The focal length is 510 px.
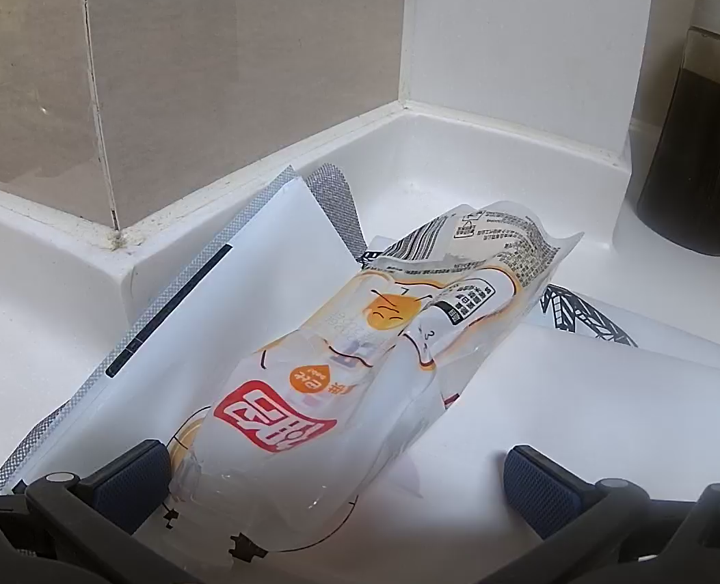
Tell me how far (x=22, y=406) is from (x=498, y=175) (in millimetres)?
285

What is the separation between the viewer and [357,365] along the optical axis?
0.451 feet

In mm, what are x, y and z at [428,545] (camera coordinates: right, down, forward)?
(19, 68, 126)

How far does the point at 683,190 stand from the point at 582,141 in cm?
9.4

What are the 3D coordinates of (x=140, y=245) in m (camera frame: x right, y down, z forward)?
(-0.073, -0.016, 0.160)

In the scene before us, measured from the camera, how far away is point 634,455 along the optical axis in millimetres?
148

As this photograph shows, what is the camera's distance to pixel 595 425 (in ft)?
0.523

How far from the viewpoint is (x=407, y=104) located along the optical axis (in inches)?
12.33

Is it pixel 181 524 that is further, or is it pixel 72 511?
pixel 181 524

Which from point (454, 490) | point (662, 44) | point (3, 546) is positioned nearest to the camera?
point (3, 546)

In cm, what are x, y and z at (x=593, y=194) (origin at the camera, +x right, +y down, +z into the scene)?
(14.2, -6.1, 28.4)

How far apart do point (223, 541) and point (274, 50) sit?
0.184 metres

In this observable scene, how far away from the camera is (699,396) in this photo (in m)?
0.168

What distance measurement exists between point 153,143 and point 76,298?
0.064 meters

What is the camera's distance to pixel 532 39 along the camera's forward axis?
261 mm

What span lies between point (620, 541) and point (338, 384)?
0.082 metres

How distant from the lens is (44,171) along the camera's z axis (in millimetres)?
161

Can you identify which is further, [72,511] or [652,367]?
[652,367]

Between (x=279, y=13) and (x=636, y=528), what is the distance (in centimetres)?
21.2

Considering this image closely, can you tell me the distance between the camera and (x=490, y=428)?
0.523 feet

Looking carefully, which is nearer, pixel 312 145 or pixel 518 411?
pixel 518 411

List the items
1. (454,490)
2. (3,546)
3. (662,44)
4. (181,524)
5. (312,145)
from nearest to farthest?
(3,546), (181,524), (454,490), (312,145), (662,44)

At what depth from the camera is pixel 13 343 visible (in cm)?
19.2
